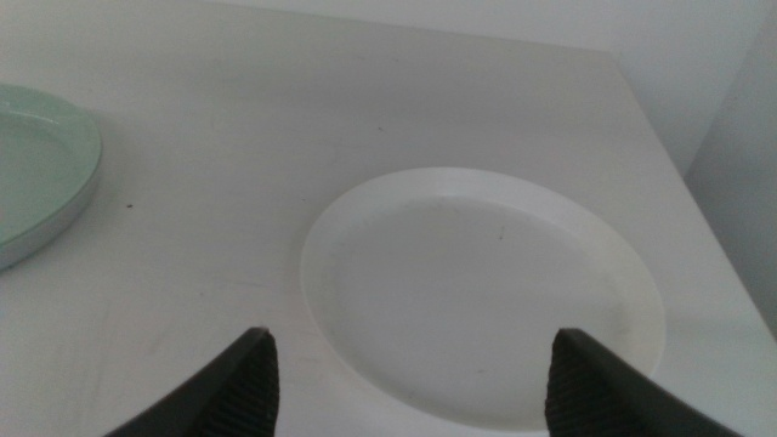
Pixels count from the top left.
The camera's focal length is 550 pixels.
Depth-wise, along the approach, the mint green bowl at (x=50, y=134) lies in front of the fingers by 274 mm.
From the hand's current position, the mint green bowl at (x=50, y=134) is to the left.
